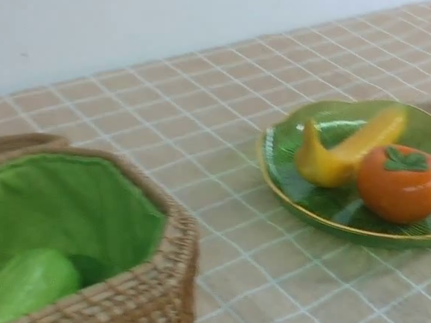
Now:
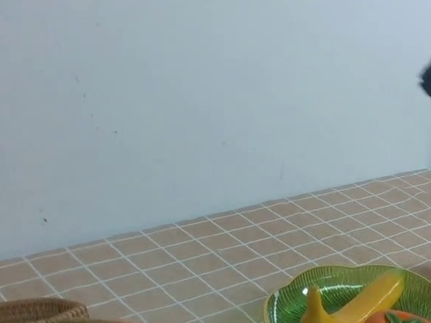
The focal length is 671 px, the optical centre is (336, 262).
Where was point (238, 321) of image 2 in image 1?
[231, 159]
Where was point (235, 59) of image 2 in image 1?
out of view
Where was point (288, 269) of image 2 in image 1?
[283, 107]
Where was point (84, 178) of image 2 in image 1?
[58, 6]
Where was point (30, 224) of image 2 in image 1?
[6, 58]
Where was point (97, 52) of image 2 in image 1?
out of view
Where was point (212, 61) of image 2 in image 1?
out of view
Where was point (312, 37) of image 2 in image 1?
out of view
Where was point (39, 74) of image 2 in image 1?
out of view
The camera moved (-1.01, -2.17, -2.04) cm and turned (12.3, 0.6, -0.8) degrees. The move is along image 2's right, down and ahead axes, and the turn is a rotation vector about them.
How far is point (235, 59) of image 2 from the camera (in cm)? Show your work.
Same point in image 1: out of view, so can't triangulate
Depth ≈ 87.2 cm
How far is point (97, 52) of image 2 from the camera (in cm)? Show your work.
Same point in image 1: out of view, so can't triangulate
Depth ≈ 74.6 cm
